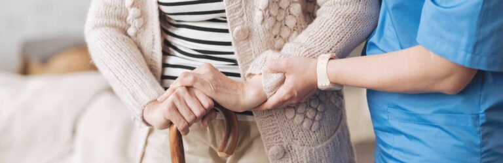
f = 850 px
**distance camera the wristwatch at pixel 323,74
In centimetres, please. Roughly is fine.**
137 cm.

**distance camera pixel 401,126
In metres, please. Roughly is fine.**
1.35 m.

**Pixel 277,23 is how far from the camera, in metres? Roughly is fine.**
1.50 m.

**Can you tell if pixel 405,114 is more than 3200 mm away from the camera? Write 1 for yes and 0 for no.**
0

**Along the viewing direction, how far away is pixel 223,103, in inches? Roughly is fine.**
56 in.

